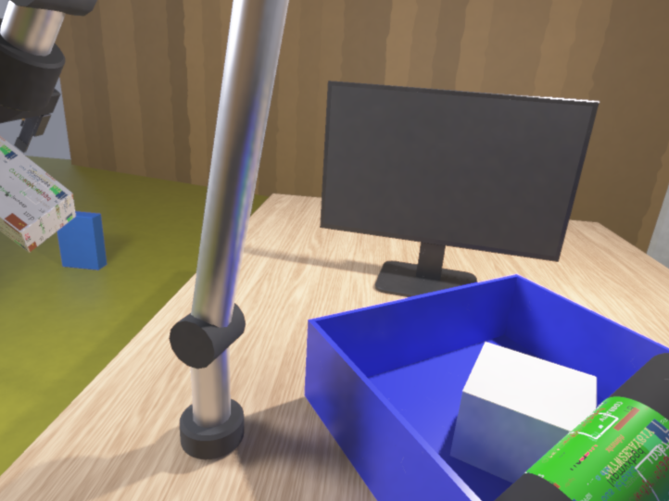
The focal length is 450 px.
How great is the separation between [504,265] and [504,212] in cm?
27.5

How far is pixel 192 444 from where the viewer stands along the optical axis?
511 millimetres

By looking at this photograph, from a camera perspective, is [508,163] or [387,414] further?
[508,163]

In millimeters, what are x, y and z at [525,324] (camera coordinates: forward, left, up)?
(758, -328, -126)

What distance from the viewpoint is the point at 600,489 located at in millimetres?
346

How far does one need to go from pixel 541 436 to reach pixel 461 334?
278 millimetres

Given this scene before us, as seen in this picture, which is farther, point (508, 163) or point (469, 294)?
point (508, 163)

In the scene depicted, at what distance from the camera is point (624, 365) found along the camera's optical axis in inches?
24.36

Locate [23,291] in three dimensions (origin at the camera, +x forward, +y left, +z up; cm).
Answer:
(222.0, 151.3, -19.7)

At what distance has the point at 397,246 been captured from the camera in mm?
1210

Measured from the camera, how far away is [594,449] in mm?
370

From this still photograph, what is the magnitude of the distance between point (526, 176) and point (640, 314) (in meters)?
0.389

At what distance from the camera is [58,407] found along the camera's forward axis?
1510 millimetres

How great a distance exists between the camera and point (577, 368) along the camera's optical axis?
68.2 centimetres

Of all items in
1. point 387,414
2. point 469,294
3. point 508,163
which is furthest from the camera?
point 508,163

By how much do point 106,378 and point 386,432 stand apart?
422 mm

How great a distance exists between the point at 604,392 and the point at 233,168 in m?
0.614

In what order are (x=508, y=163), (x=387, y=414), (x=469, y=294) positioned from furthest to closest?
(x=508, y=163) > (x=469, y=294) > (x=387, y=414)

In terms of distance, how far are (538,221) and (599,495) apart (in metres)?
0.634

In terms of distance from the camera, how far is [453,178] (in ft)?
2.959

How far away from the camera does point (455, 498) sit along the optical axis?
0.363 meters

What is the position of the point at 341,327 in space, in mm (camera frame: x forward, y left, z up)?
(607, -10, -104)
